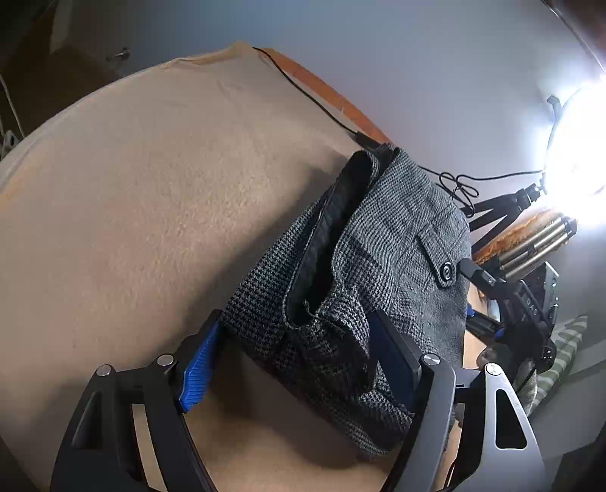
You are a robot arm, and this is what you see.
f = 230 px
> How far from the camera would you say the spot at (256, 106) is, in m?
0.193 metres.
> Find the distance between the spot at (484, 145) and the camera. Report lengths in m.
0.285 metres.
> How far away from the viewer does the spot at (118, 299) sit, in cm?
8.5 centimetres.
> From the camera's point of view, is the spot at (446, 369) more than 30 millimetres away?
Yes.
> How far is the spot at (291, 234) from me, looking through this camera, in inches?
5.0 inches.
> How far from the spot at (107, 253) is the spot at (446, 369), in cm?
15.5 centimetres.
